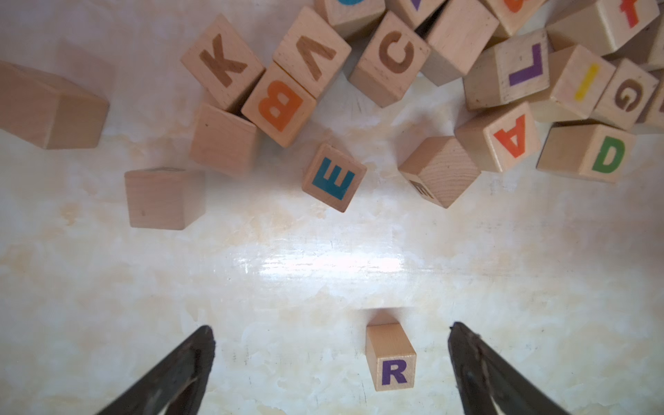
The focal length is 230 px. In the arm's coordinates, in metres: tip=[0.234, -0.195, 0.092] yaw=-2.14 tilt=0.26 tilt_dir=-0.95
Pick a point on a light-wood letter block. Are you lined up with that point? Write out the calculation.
Light-wood letter block: at (164, 191)
Spot straight below the gripper: (318, 251)
Error right in the picture ~ -0.085 m
Error up in the picture ~ 0.049 m
Picture right, in the arm's axes = (cos(yaw), sin(yaw)) = (cos(-2.14), sin(-2.14)) = (-0.539, -0.842)
Picture up, in the arm's axes = (-sin(yaw), cos(yaw)) = (0.842, -0.539)
Move = error right * picture right + error up * picture up = -0.085 * (-0.539, -0.842) + 0.049 * (0.842, -0.539) = (0.087, 0.045) m
Goal = tip + move = (0.234, -0.195) + (0.087, 0.045) = (0.321, -0.150) m
Distance to move = sqrt(0.087**2 + 0.045**2) = 0.098 m
Lined up (within 0.02 m)? 0.098 >= 0.02, so no
